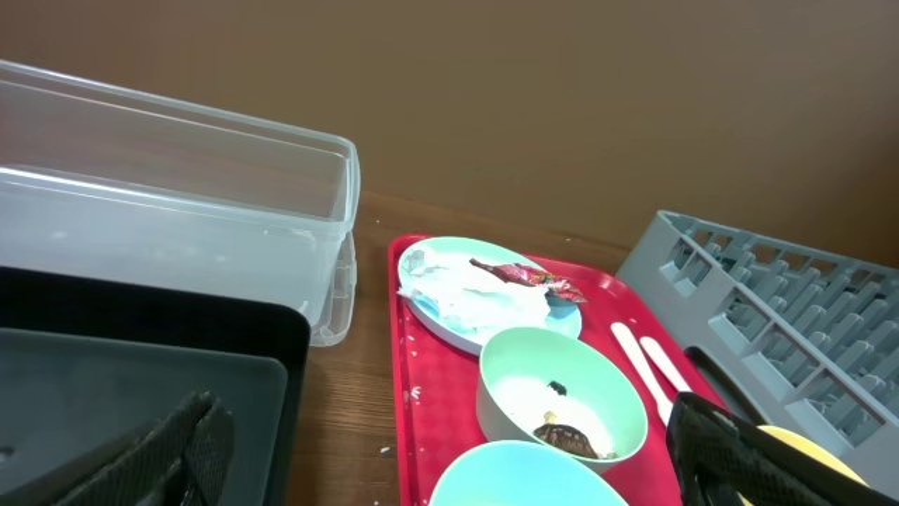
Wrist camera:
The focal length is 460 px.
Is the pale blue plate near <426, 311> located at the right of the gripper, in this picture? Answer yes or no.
no
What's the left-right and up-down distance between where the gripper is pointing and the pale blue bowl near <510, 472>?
right 0.035 m / down 0.154 m
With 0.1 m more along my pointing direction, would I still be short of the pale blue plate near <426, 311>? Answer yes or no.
yes
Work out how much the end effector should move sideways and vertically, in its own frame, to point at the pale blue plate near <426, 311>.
left 0.020 m / down 0.139 m
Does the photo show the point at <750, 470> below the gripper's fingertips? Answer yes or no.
yes
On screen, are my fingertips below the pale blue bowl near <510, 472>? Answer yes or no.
no
